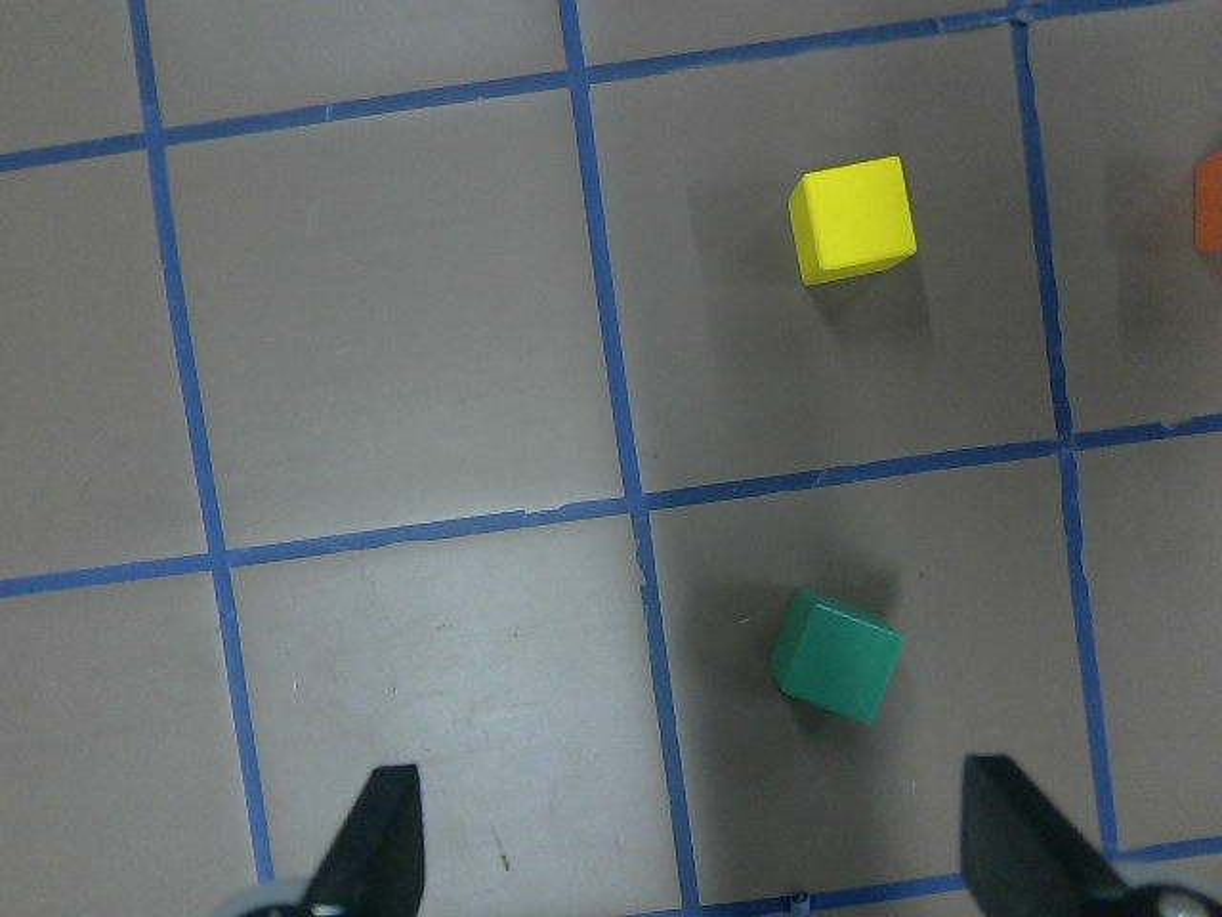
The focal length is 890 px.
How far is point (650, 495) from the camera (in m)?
0.495
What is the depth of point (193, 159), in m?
0.492
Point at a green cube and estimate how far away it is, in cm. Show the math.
Pixel: (839, 656)
Edges: (779, 635), (890, 680)
Span in pixels = √((890 − 779)² + (680 − 635)²) = 120 px
Real span ≈ 6.0 cm
Depth = focal length × real span / span in pixels = 890 × 6.0 / 120 = 44.5 cm
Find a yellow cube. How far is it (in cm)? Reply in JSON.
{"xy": [852, 218], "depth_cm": 43.9}
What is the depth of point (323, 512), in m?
0.498
